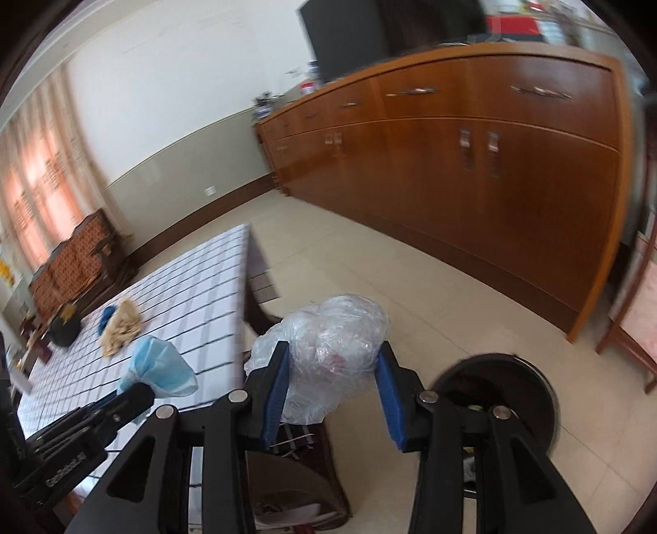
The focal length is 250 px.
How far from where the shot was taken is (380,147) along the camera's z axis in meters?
0.861

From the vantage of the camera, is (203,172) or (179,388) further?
(203,172)

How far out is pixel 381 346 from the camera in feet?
0.330

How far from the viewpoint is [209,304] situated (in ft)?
1.009

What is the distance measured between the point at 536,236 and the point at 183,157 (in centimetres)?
278.6

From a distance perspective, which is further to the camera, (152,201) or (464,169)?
(152,201)

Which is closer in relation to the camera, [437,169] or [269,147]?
[437,169]

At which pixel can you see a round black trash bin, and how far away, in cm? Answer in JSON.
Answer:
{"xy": [500, 398], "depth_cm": 37.2}

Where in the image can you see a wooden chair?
(641, 312)

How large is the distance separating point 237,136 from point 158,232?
1.317 meters

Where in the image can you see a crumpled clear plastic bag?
[333,353]

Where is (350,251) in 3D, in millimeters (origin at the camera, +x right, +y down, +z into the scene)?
(96, -149, 1181)

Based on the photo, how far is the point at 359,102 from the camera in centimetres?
79.5

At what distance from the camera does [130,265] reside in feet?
6.650

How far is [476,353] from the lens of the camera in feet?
1.961

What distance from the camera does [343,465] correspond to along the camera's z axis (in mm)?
478

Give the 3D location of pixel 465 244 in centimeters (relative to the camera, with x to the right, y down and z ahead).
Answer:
(46.0, -13.0, 76.5)

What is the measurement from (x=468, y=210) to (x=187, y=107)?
2674 millimetres

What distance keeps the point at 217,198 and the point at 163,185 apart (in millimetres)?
638

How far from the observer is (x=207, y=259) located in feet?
1.423
